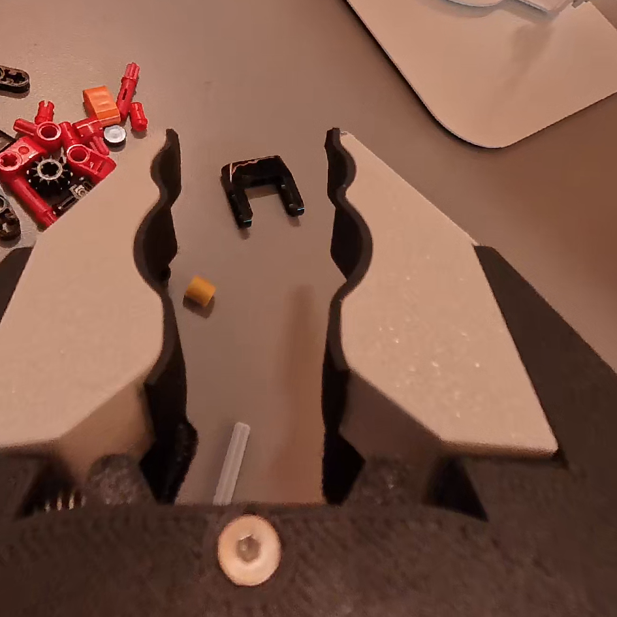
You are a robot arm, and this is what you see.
Q1. Point 198,230 and point 10,155: distance?
A. 0.06 metres B. 0.13 metres
A1. A

Q2. Quick one: point 535,160 or point 10,155, which is farther out from the camera?
A. point 10,155 B. point 535,160
A2. B

Q3. What distance is point 184,553 from the camera at?
A. 0.05 metres B. 0.03 metres
A3. A

Q4. Tell me: point 423,347 or point 3,243, which is nearer the camera?
A. point 423,347 B. point 3,243
A4. A

